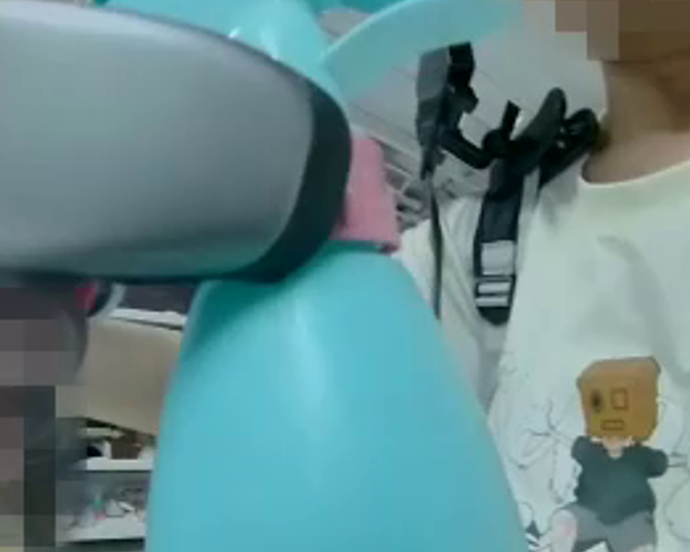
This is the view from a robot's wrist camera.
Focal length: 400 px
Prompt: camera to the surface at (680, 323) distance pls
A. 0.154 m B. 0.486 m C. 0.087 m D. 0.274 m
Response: A

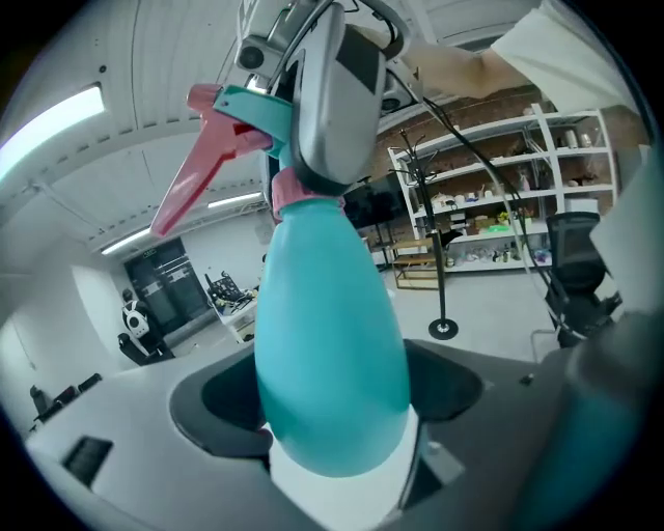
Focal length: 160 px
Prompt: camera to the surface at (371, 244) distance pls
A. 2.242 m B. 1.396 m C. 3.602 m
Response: C

